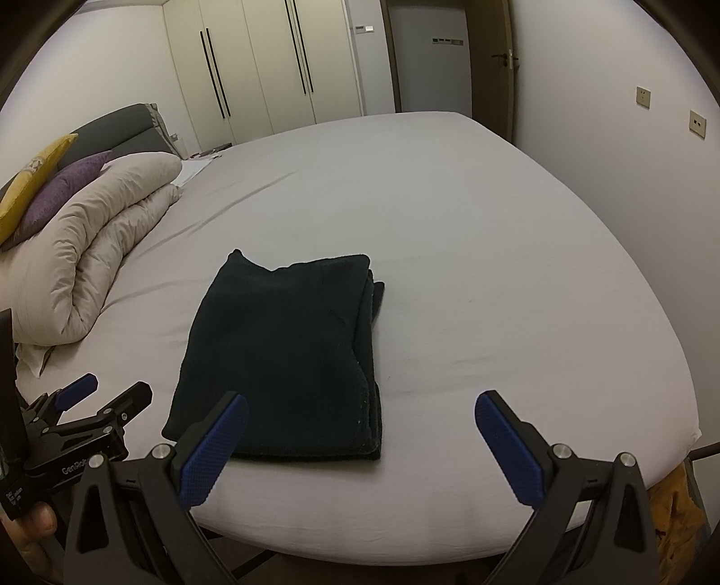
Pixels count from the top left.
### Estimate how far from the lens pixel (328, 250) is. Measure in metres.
0.436 metres from the camera.

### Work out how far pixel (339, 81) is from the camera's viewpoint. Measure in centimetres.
Pixel (339, 81) sits about 179.8 centimetres away.

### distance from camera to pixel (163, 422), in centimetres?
25.6 centimetres, roughly.

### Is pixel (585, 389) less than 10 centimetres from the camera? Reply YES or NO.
NO.

